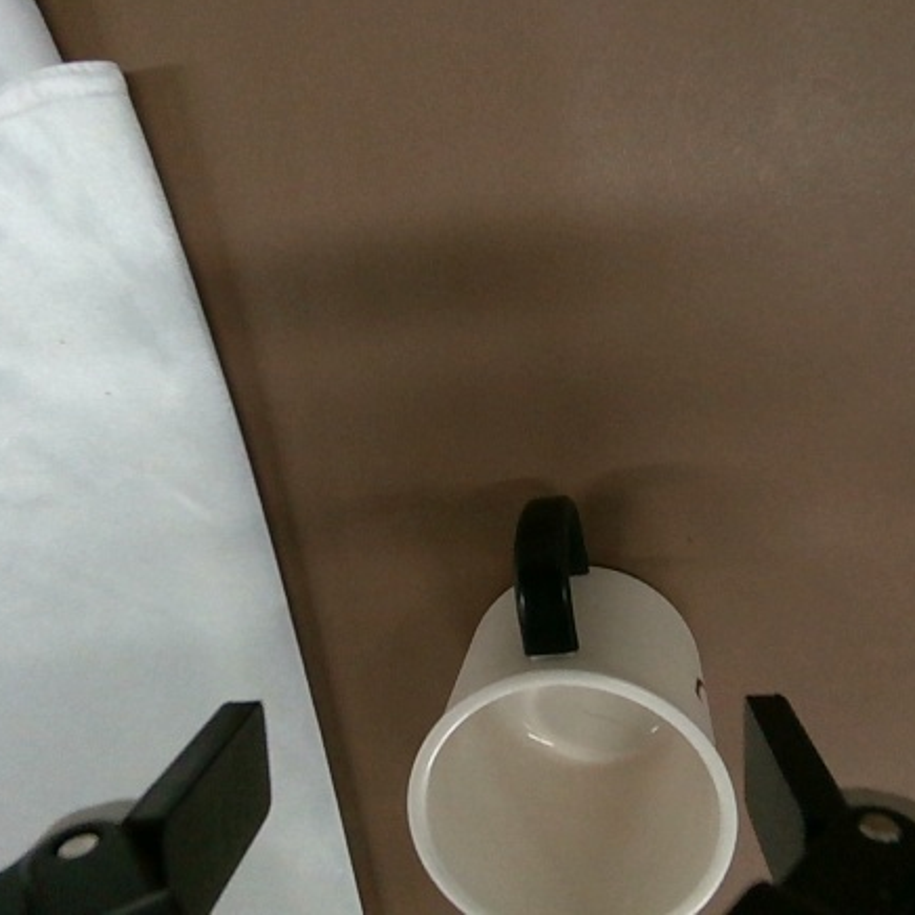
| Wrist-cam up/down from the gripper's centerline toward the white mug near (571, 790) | Down. |
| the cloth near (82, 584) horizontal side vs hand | Left. |
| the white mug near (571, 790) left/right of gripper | Right. |
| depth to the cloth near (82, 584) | 32.0 centimetres. |
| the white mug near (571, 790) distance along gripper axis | 13.5 centimetres. |
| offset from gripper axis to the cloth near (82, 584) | 17.8 centimetres left and 2.6 centimetres down. |
